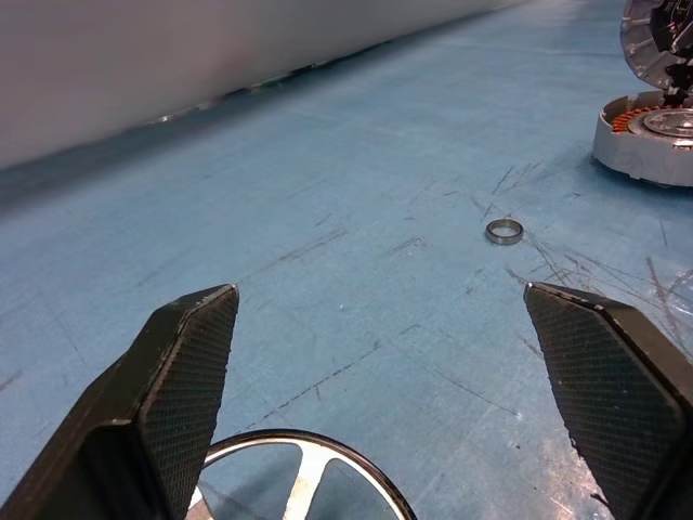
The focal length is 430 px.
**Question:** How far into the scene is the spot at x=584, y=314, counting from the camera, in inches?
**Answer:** It's roughly 3.2 in from the lens.

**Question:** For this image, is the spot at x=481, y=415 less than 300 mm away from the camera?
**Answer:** Yes

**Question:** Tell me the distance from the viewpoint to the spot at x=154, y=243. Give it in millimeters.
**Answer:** It's about 292 mm away.

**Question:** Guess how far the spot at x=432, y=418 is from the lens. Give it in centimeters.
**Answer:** The depth is 16.0 cm.

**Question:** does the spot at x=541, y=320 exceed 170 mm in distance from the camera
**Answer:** No

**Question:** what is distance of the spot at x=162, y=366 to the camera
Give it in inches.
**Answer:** About 2.7 in.

